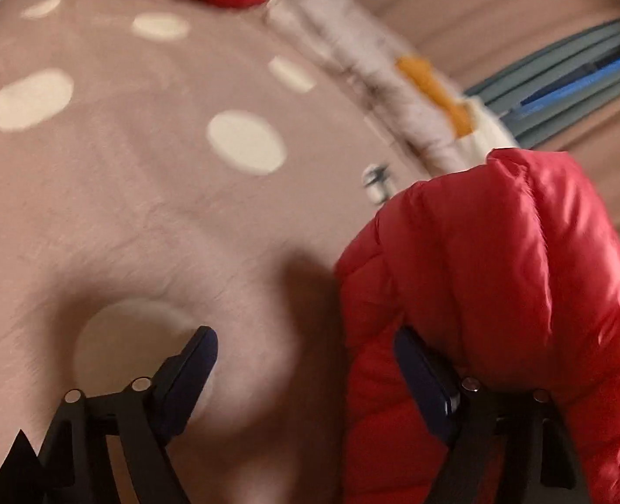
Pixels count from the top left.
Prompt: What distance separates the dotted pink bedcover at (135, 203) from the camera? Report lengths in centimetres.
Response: roughly 12.7cm

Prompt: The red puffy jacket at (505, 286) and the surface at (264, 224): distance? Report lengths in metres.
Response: roughly 0.152m

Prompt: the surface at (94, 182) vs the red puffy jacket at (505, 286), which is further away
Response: the surface at (94, 182)

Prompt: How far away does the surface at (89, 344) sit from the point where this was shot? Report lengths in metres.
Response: roughly 0.088m

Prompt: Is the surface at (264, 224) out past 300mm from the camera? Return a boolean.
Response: false

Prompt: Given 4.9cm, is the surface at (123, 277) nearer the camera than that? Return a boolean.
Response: false

